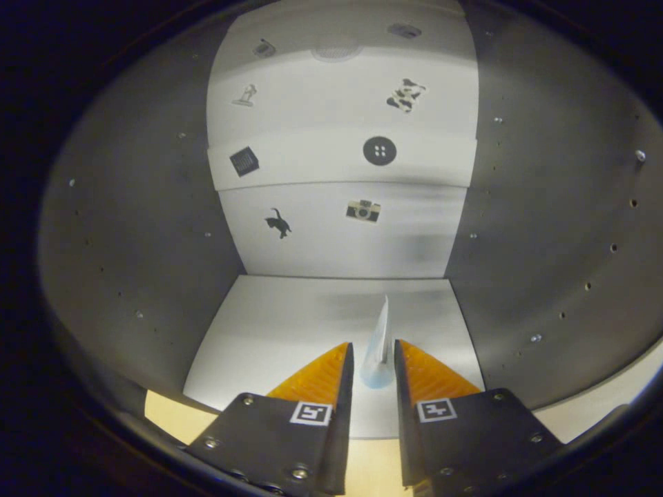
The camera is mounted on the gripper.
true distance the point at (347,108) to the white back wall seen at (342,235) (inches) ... 7
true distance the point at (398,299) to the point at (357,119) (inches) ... 10
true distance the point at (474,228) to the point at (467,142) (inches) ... 5
